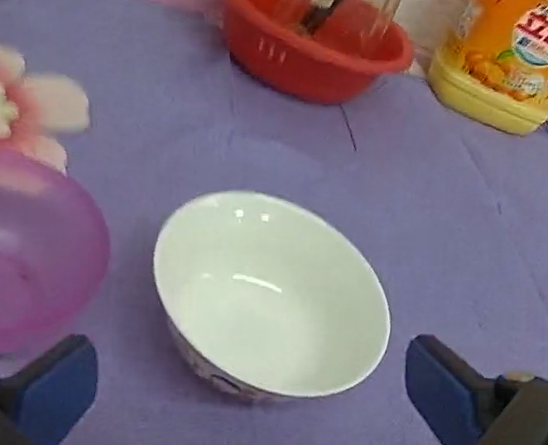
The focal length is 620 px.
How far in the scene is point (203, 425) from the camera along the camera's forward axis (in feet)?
0.882

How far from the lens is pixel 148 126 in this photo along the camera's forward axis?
405 millimetres

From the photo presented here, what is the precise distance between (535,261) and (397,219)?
0.448ft

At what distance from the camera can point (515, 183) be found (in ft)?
1.852

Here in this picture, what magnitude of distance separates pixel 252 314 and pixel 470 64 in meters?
0.408

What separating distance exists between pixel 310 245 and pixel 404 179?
19.1 cm

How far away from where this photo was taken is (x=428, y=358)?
0.132 metres

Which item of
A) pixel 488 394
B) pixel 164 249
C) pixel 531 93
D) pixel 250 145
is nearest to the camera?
pixel 488 394

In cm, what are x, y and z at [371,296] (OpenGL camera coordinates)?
(4.7, -3.6, -29.9)

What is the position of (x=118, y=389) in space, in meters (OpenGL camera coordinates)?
(-0.069, -0.075, -0.263)

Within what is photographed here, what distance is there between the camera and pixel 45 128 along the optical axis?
36.2cm

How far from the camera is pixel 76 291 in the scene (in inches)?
9.87

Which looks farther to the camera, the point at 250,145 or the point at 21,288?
the point at 250,145

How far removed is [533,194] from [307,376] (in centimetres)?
37.6

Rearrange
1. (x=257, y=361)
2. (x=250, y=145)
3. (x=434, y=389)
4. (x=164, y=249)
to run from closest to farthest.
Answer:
1. (x=434, y=389)
2. (x=164, y=249)
3. (x=257, y=361)
4. (x=250, y=145)

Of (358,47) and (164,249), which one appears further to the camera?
(358,47)

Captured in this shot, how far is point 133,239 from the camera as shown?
0.330 meters

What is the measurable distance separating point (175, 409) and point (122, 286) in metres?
0.071

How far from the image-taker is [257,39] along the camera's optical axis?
470 mm

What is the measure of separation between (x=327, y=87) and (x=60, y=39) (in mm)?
215

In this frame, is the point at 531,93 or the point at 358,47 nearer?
the point at 358,47

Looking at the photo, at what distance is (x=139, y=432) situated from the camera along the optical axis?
0.253 metres

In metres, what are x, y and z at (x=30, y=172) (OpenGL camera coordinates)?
(-0.115, 0.023, -0.276)
